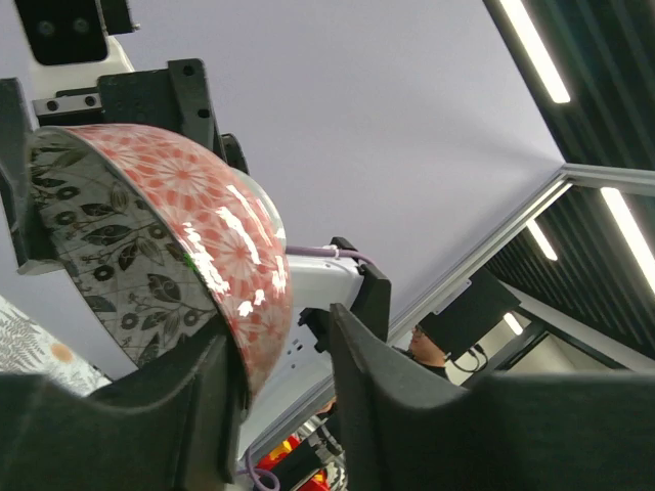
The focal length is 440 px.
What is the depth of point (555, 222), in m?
3.334
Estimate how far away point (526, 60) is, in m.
2.467
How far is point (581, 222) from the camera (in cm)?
306.0
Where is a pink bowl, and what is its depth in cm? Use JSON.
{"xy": [149, 209], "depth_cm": 11.0}
